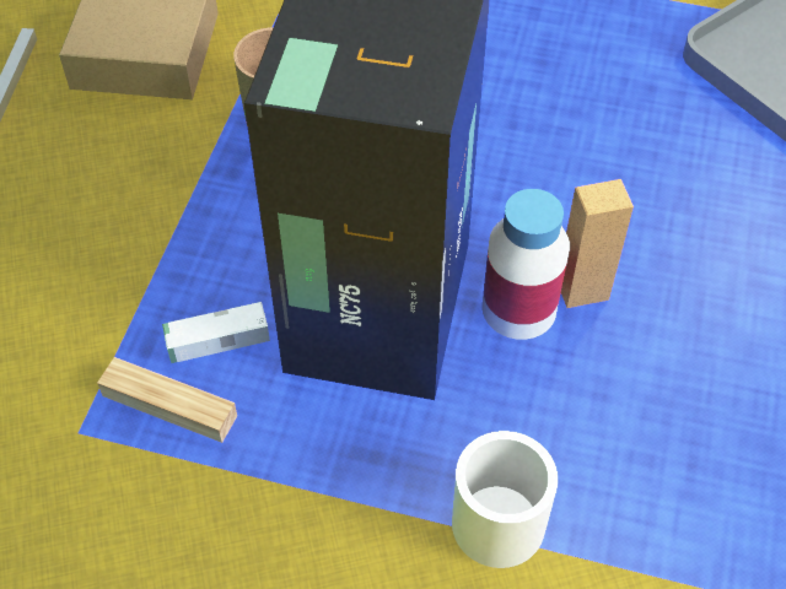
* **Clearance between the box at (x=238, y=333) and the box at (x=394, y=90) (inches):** 0.5
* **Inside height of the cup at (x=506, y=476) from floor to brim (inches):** 2.0
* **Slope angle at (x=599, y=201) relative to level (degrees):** 0
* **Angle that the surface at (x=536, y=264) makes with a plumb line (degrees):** 26
